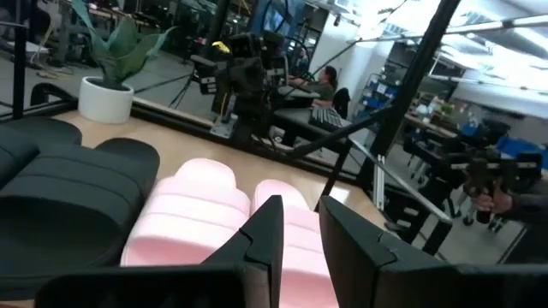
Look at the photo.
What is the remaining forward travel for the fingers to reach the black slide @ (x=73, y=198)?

8.5 cm

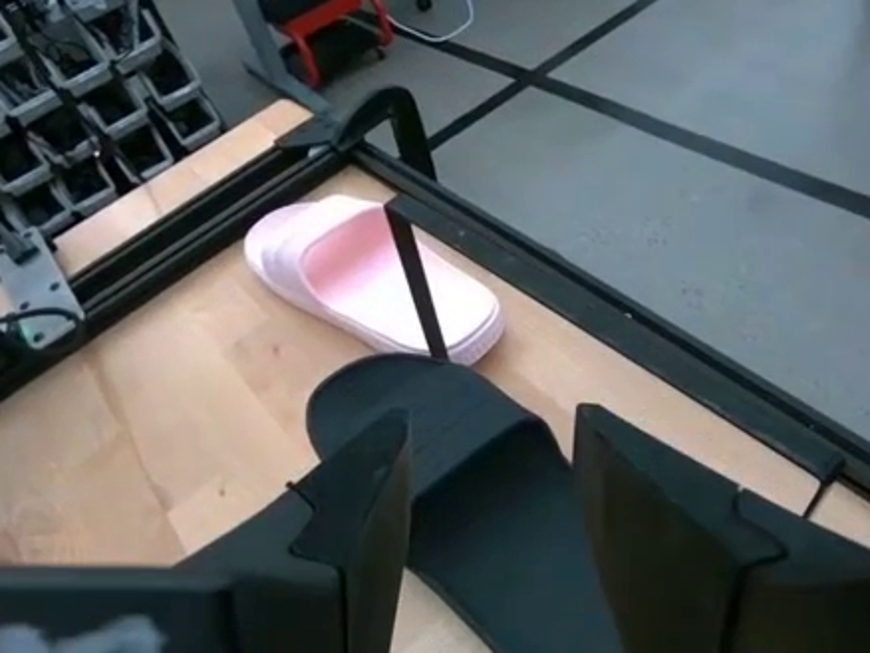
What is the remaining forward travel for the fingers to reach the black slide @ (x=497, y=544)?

14.8 cm

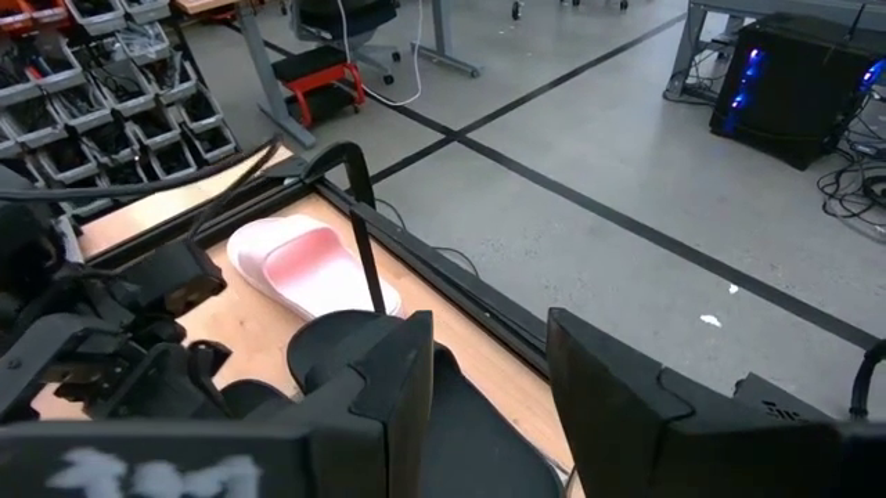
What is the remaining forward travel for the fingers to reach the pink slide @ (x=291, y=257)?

35.6 cm

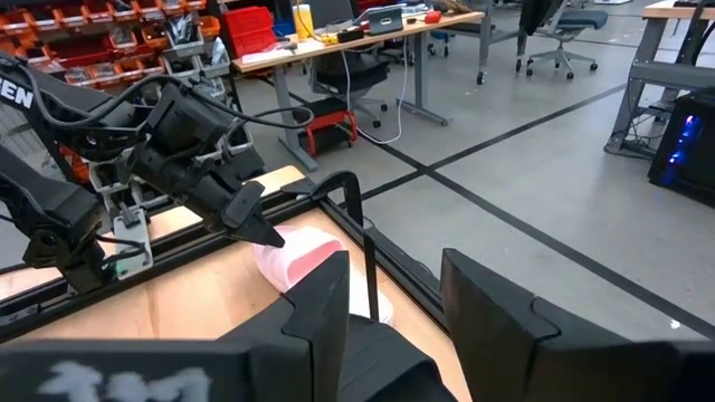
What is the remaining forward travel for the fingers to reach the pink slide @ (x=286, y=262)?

32.8 cm

